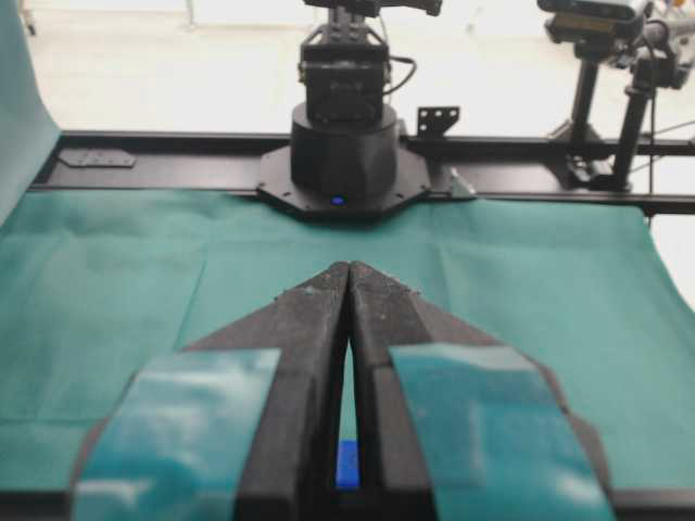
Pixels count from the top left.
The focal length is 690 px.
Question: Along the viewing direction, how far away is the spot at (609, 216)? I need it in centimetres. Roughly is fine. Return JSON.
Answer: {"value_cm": 75}

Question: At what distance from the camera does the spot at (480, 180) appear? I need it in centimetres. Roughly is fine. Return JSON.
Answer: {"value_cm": 84}

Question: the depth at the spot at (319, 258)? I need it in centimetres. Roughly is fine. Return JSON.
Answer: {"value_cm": 68}

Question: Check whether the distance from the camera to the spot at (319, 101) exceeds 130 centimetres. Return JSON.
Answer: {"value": false}

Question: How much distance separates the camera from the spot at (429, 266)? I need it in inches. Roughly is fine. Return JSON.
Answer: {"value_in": 26}

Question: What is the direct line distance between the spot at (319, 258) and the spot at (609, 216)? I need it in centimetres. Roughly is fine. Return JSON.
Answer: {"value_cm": 32}

